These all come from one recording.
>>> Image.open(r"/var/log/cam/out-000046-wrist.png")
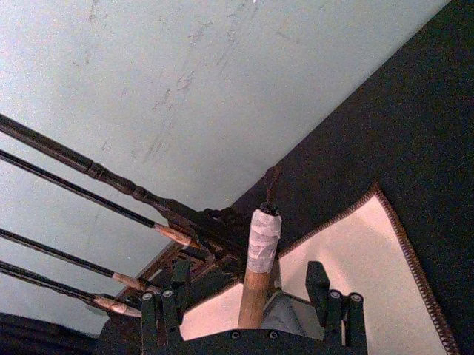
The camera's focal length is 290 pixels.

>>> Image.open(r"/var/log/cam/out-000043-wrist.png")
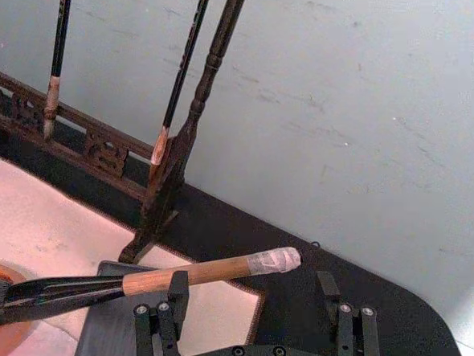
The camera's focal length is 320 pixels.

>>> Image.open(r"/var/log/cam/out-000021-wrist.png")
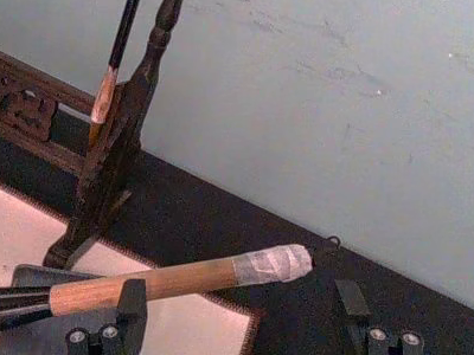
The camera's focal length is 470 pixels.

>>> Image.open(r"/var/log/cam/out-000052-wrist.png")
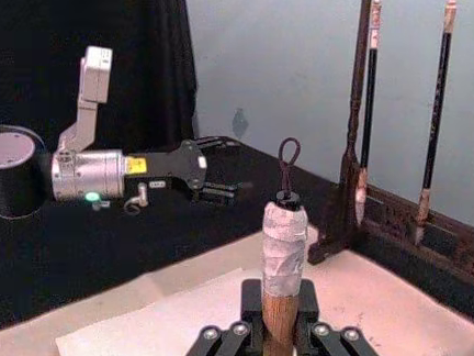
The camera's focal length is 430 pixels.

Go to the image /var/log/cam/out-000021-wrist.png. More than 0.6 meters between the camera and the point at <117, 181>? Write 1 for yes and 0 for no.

0

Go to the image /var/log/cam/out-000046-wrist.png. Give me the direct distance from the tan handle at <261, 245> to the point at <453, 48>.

0.25 meters

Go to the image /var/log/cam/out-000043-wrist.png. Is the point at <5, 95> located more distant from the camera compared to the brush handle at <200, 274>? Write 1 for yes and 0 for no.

1

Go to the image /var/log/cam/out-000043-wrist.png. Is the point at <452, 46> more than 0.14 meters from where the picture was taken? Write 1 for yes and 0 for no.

1

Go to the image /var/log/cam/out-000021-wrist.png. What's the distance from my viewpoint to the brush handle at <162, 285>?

0.20 meters

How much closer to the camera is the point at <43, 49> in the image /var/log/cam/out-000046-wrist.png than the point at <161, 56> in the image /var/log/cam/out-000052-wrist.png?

0.75 meters

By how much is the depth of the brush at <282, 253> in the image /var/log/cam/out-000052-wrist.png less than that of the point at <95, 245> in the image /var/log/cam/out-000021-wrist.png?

0.21 meters

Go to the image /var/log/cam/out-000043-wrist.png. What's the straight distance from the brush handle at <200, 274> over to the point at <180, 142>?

0.13 meters

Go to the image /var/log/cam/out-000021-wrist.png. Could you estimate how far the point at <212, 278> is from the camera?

0.21 meters

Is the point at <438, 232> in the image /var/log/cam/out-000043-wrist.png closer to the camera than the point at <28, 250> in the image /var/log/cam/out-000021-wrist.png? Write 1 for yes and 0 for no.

0

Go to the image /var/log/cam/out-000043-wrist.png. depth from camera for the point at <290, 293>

0.36 meters

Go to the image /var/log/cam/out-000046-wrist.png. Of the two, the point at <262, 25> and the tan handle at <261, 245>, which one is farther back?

The point at <262, 25>

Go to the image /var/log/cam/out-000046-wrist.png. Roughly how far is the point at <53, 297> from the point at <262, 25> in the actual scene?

0.88 meters

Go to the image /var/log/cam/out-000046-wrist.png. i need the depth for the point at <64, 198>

0.52 meters

